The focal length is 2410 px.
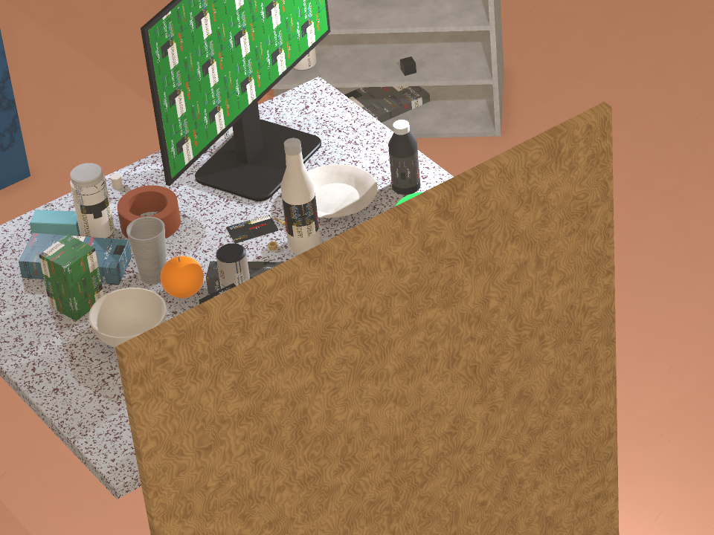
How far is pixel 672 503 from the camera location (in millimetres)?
5022

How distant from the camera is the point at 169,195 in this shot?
14.703 ft

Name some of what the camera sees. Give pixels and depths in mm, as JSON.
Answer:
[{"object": "monitor", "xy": [225, 85], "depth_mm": 4431}, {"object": "card", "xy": [252, 229], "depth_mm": 4458}]

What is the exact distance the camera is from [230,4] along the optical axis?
14.328 ft

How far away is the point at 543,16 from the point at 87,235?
7.687 ft

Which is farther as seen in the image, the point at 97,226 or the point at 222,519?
the point at 97,226

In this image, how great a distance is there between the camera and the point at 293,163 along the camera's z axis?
427.5cm

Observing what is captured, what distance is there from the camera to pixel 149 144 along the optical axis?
242.93 inches

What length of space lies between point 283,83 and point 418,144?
0.373m

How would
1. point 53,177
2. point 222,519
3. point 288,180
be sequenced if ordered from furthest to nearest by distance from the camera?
point 53,177
point 288,180
point 222,519

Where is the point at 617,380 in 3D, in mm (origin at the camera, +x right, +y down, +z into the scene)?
(576, 251, 5331)

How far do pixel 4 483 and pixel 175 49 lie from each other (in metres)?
1.374

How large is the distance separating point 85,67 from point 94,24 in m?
0.206

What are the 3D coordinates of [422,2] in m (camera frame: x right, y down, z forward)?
(0.163, -0.657, 5.973)

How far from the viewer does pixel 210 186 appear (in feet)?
14.986

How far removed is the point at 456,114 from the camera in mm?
6141

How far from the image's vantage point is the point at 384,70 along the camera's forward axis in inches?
237.77

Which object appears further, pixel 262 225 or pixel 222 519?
pixel 262 225
